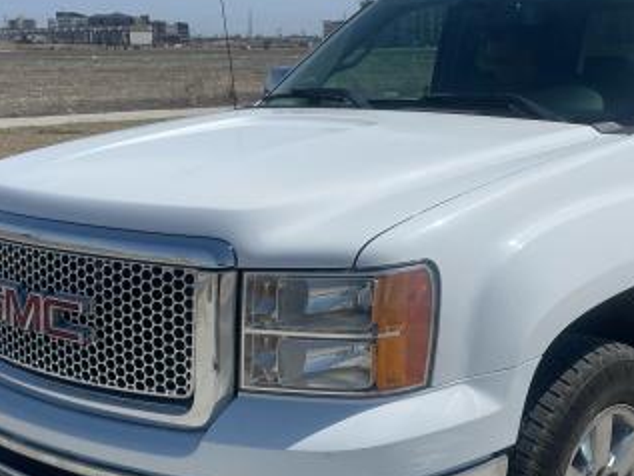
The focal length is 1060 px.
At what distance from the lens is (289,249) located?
2.25 meters

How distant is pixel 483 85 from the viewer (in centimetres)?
371

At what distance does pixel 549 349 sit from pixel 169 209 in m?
0.97

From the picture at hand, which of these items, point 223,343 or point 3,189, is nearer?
point 223,343

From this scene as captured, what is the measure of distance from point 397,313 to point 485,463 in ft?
1.31

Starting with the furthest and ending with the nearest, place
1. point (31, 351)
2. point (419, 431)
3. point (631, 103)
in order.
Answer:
point (631, 103) > point (31, 351) > point (419, 431)

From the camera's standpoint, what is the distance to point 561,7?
12.3 ft

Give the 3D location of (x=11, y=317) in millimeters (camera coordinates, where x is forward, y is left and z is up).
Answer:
(2712, 744, -193)

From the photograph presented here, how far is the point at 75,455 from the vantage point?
2481mm

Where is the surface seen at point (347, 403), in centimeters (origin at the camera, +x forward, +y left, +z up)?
(224, -6, -35)

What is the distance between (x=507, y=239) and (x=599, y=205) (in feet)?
1.38

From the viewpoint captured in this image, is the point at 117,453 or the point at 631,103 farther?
the point at 631,103

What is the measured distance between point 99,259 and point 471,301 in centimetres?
85

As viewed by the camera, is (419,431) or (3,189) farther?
(3,189)

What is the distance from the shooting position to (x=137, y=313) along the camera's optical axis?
2.43m

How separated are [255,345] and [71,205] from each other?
613 millimetres

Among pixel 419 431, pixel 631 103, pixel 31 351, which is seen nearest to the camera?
pixel 419 431

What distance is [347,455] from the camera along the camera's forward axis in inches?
85.0

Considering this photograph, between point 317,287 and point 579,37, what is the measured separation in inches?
70.9

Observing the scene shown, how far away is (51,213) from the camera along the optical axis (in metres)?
2.61

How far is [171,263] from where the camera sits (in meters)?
2.34

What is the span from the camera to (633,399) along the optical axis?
109 inches

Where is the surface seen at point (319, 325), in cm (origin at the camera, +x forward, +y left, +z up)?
(226, -1, -18)
